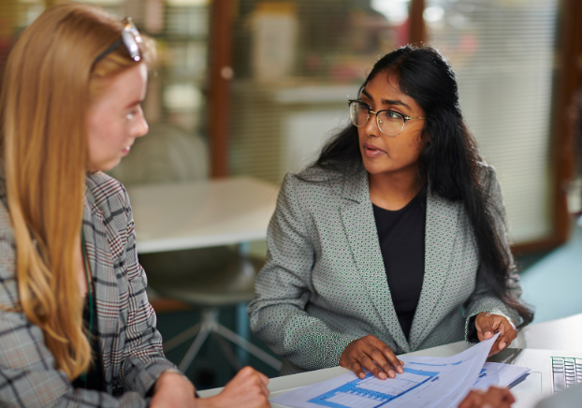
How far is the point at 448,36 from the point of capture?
4.17 meters

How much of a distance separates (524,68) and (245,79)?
220cm

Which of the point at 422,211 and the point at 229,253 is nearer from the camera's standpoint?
the point at 422,211

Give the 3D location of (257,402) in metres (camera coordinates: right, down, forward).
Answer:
(-0.05, 0.33, 1.02)

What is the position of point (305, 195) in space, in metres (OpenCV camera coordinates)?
(0.04, -0.02, 1.60)

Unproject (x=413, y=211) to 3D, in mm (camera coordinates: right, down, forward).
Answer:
(325, 19, 1659)

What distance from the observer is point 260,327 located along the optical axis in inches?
60.9

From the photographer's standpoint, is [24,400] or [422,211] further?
[422,211]

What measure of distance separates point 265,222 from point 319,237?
2.92ft

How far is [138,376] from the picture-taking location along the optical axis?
1.11 m

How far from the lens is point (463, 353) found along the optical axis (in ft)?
3.95

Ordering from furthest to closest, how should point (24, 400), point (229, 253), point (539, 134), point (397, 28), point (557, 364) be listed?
point (539, 134)
point (397, 28)
point (229, 253)
point (557, 364)
point (24, 400)

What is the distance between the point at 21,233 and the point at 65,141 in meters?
0.15

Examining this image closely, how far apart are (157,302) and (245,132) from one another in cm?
109

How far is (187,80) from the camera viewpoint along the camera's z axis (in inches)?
135

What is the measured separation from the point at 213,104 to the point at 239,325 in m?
1.23

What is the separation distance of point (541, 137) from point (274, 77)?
7.49ft

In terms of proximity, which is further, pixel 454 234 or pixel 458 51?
pixel 458 51

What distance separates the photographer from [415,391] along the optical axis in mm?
1097

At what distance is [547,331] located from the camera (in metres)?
1.48

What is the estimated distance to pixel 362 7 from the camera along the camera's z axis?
3793mm

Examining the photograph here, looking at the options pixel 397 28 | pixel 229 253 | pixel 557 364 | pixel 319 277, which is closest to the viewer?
pixel 557 364

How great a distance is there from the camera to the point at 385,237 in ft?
5.32
